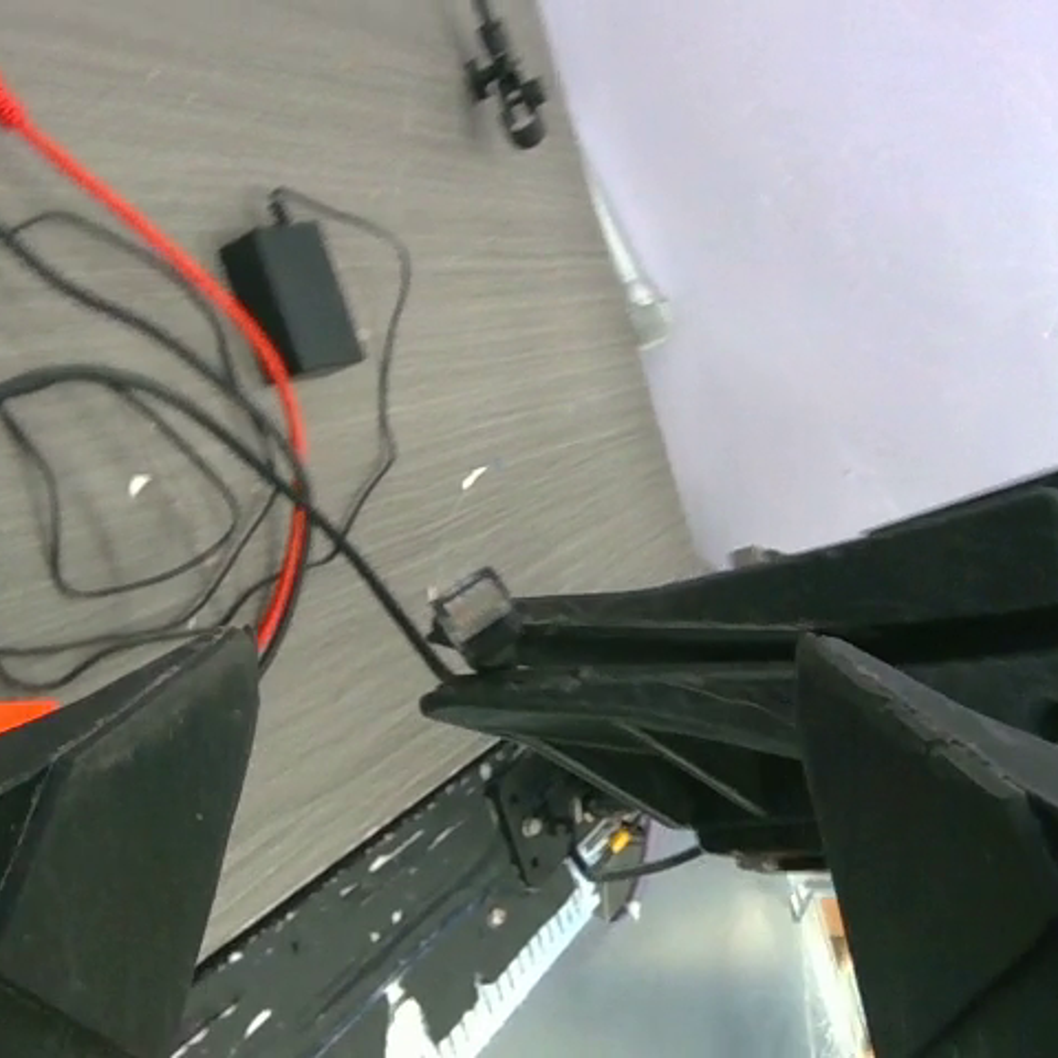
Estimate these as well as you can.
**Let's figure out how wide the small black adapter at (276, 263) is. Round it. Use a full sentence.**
The small black adapter at (276, 263) measures 5 centimetres across.

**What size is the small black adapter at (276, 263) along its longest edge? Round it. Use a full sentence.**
The length of the small black adapter at (276, 263) is about 7 centimetres.

